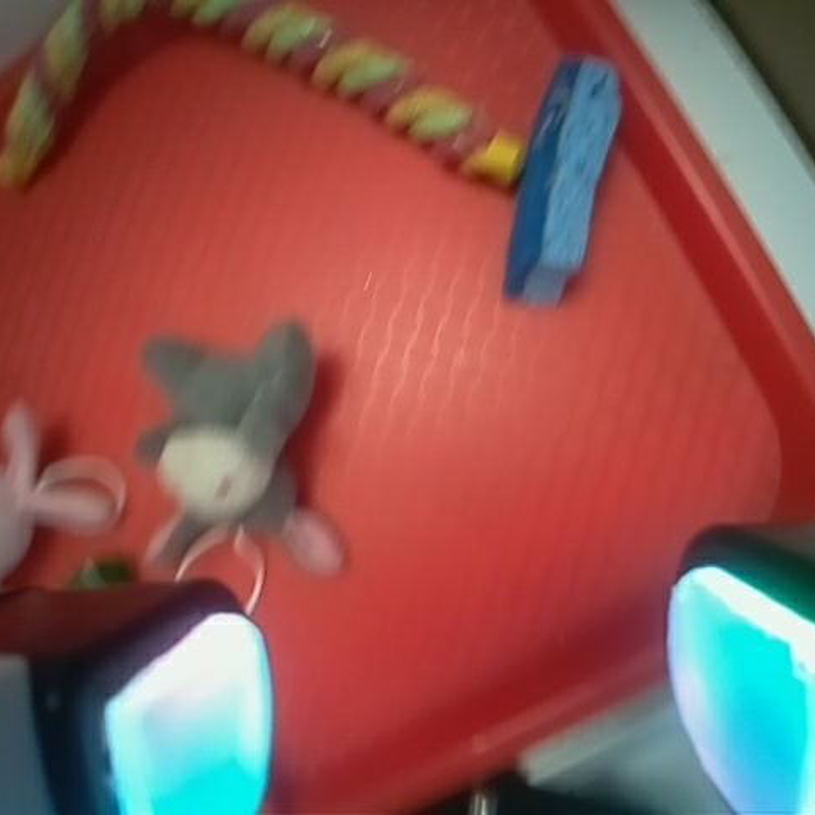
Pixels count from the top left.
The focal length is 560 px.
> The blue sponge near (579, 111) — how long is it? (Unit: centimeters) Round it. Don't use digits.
eight centimetres
